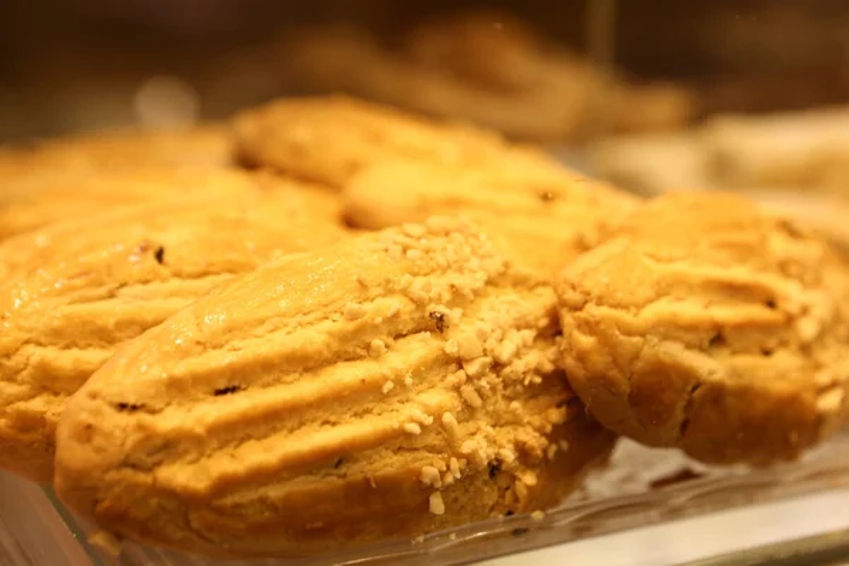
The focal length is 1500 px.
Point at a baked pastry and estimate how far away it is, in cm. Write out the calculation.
Location: (331, 405)
Edge pixels: (60, 460), (552, 358)
Apparent span = sqrt((552 - 60)**2 + (460 - 358)**2) = 502 px
Actual span ~ 8.5 cm
Depth = focal length * actual span / apparent span = 1500 * 8.5 / 502 = 25.4 cm
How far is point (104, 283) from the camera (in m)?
0.267
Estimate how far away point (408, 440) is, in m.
0.254
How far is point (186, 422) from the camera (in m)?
0.245
